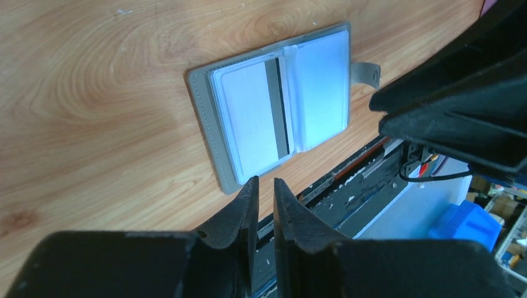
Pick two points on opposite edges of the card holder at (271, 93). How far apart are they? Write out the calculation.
Physical size ≈ 9.8 cm
Edges: (273, 44), (307, 150)
Size in the image = sqrt((307 - 273)^2 + (150 - 44)^2) = 111 px
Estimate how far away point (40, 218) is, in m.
0.149
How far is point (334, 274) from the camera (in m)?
0.034
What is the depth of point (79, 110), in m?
0.143
